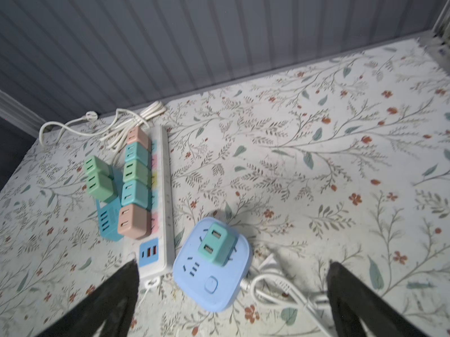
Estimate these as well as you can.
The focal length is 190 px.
For the plug, the width is 4.1 cm.
The distance of the socket located at (230, 288) from the plug located at (217, 243) is about 6.2 cm.
The camera sees the socket at a depth of 24.0 cm.
